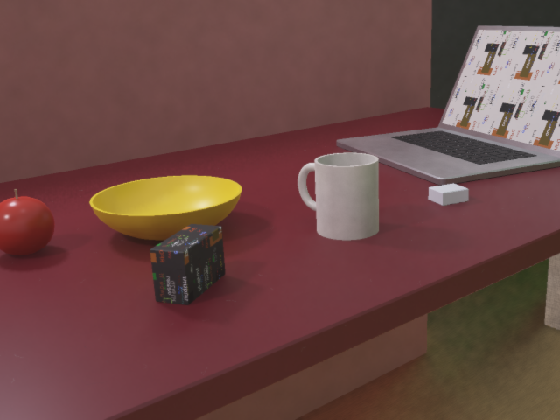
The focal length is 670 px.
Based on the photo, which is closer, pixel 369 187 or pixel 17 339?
pixel 17 339

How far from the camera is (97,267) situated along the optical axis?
704 millimetres

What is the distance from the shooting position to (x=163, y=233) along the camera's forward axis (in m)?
0.738

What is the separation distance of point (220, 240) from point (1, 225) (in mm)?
244

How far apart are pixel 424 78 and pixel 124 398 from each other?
1334 mm

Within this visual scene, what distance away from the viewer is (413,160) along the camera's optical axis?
3.440ft

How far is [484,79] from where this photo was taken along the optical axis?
1.232 meters

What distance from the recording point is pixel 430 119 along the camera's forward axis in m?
1.478

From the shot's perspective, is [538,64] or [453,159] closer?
[453,159]

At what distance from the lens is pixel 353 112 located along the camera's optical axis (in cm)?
151.2

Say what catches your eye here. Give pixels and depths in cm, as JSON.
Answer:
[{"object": "box", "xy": [187, 263], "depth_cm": 59.4}, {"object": "mug", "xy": [344, 195], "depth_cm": 73.0}, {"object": "block", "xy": [448, 194], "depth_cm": 84.8}, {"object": "bowl", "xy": [165, 201], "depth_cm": 87.1}]

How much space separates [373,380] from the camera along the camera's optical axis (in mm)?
1742

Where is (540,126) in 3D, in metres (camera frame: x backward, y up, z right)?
(-1.075, 0.136, 0.423)

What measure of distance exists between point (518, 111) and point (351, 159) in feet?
1.583

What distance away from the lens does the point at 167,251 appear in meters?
0.591

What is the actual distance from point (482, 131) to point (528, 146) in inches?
4.82

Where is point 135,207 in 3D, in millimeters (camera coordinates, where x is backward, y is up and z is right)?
(-851, 3, -180)

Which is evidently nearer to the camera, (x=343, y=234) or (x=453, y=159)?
(x=343, y=234)
